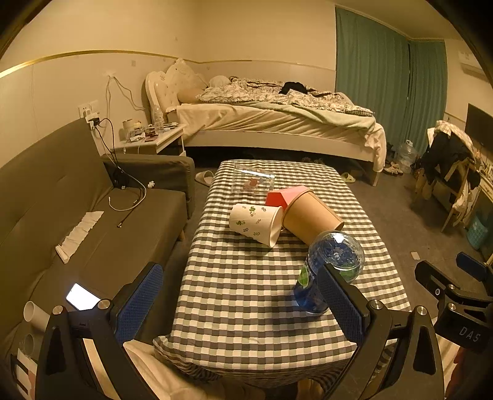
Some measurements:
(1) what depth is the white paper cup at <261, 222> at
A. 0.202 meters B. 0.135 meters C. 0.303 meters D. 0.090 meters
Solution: C.
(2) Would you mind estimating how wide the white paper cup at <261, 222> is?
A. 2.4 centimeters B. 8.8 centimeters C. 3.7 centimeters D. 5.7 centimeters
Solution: D.
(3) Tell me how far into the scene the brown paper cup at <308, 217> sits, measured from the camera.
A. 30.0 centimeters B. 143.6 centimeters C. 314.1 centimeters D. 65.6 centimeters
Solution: A.
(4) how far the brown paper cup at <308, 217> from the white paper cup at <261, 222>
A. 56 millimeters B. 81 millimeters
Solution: B.
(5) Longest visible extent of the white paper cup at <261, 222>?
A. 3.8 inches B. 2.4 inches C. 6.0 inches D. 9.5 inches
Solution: A.
